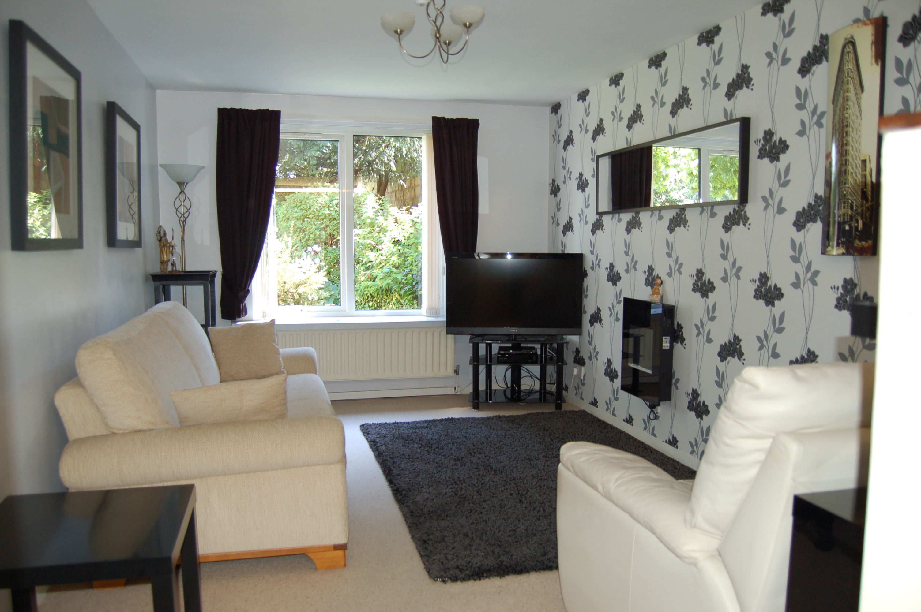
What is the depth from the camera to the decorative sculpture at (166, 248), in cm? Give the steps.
Edge pixels: (160, 224), (166, 272)
True span across the line of sight ≈ 32.7 cm
Apparent span = sqrt((166 - 160)^2 + (272 - 224)^2) = 48 px
Focal length ≈ 690 px
Depth = focal length * true span / apparent span = 690 * 32.7 / 48 = 470.1 cm
